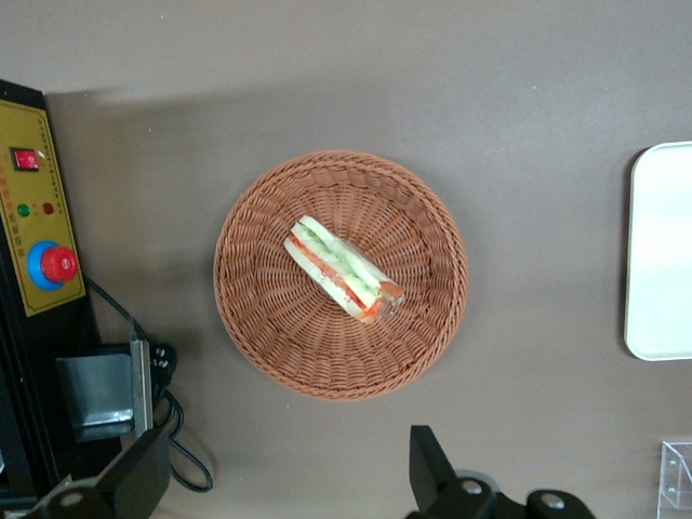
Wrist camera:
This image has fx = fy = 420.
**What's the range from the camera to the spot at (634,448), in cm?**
55.6

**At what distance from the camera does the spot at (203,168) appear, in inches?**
20.6

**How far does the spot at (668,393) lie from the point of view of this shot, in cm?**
54.0

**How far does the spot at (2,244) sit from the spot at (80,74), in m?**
0.231

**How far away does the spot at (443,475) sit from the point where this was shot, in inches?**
4.5

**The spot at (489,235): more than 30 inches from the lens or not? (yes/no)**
No

